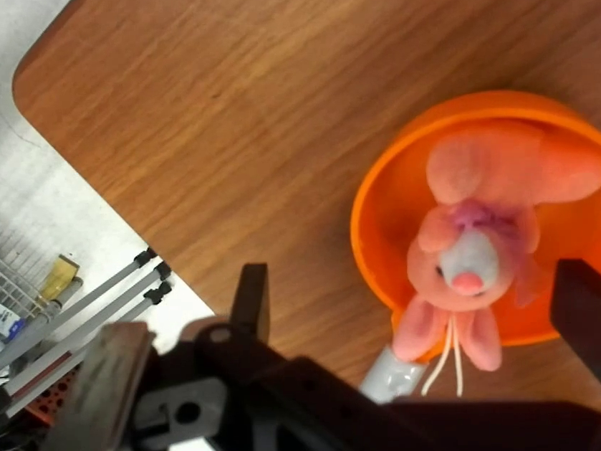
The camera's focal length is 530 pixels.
Guess how far the spot at (208, 177) is from the lens. Tell me briefly.
21.9 centimetres from the camera.
Depth of the grey handle @ (392, 378) from the viewer? Tell me briefly.
The depth is 21.0 centimetres.
Depth reading at the pan @ (598, 239)? Tell me briefly.
Looks like 17.3 centimetres.
The spot at (175, 136) nearer to the lens than the doll @ (476, 246)? (Y/N)
N
What depth would a depth sensor at the camera report for the spot at (27, 295)? Tell me briefly.
It's 120.1 centimetres away.
In terms of distance from the camera, does the spot at (13, 13) exceed the spot at (579, 381)? (Y/N)
Y
Need depth of the spot at (403, 366) from the camera. Tell me briefly.
I'd say 20.3 centimetres.
For the log: distance between the grey handle @ (392, 378) and the spot at (175, 136)? Tell me briefly.
13.1 centimetres
